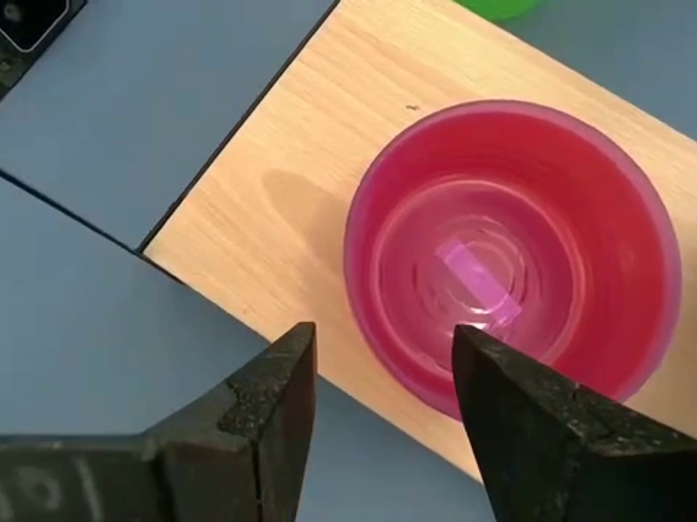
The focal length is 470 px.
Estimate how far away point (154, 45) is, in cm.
29.0
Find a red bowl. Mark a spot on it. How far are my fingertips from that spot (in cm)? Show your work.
Where the fingertips would meet: at (387, 342), depth ≈ 10.9 cm
Red bowl: at (513, 238), depth ≈ 20.6 cm
Forward = object depth - fingertip depth = 20.6 - 10.9 = 9.7 cm
Right of the fingertips ≈ 6.5 cm
Down from the fingertips ≈ -2.9 cm
Distance = √(forward² + right² + down²) = √(9.7² + 6.5² + (-2.9)²) = 12.0 cm
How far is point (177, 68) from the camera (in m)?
0.285
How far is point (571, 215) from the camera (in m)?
0.196
